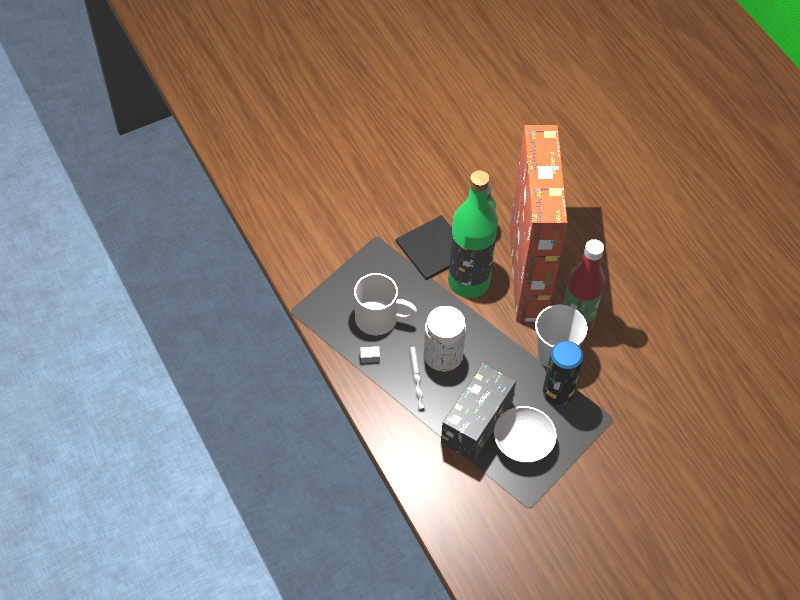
Find the distance between the box at (477,412) and the camera. [m]
2.18 m
Need the farther of the surface at (328,39) and the cup at (558,329) from the camera.
the surface at (328,39)
Verify: the surface at (389,290) has smaller depth from the camera than the surface at (328,419).
yes
Depth of the bottle at (473,241) from the viewer? [m]
2.24 m
